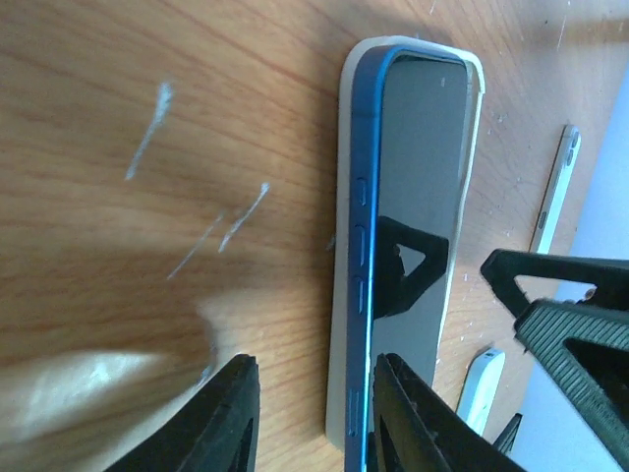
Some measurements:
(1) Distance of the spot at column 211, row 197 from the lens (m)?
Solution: Around 0.084 metres
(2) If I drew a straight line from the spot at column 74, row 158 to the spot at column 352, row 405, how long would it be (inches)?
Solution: Around 4.0 inches
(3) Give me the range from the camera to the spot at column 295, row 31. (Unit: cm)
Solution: Around 9.0 centimetres
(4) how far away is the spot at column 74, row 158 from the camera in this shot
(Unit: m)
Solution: Around 0.062 metres
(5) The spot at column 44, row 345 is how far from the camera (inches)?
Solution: Around 2.6 inches
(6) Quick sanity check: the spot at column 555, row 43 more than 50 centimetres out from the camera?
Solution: No
